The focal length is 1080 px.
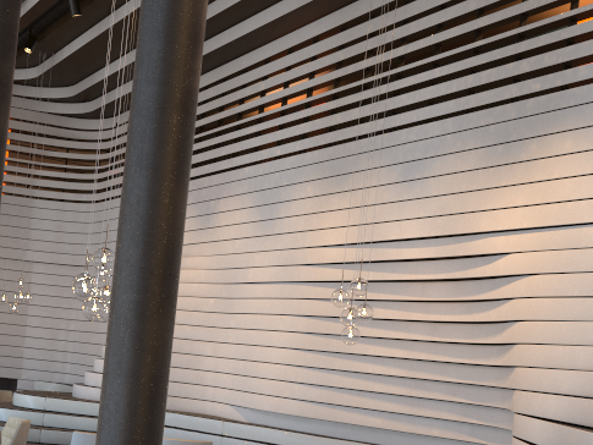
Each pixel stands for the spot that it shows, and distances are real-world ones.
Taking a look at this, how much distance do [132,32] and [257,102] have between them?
2.42 m

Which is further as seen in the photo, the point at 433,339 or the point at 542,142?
the point at 433,339

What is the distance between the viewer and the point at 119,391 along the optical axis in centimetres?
589

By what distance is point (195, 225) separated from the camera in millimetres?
14211

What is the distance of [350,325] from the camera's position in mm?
9227

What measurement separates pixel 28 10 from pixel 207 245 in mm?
4064

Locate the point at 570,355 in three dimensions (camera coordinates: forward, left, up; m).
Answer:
(7.63, -1.95, -0.94)

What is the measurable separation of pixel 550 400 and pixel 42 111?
1304 centimetres

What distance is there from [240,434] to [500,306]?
4184mm

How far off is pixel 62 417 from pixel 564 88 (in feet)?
24.3

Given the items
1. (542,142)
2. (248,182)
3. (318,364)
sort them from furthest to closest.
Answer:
(248,182), (318,364), (542,142)

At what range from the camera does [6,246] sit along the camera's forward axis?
17973mm

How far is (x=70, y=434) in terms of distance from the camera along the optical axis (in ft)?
41.7

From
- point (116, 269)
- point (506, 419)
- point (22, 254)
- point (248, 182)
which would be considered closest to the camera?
point (116, 269)

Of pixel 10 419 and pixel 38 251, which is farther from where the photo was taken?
pixel 38 251

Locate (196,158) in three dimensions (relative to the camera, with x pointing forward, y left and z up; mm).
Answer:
(14494, 1326, 831)

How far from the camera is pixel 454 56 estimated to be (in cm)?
990

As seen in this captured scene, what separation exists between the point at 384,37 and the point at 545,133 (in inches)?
115

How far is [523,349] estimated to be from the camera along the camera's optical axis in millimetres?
8282

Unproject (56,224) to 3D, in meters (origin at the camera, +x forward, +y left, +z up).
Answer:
(18.13, 4.00, -0.04)

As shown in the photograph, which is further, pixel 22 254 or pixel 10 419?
pixel 22 254

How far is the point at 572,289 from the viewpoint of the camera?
7918 millimetres

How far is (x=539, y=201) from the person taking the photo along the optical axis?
331 inches
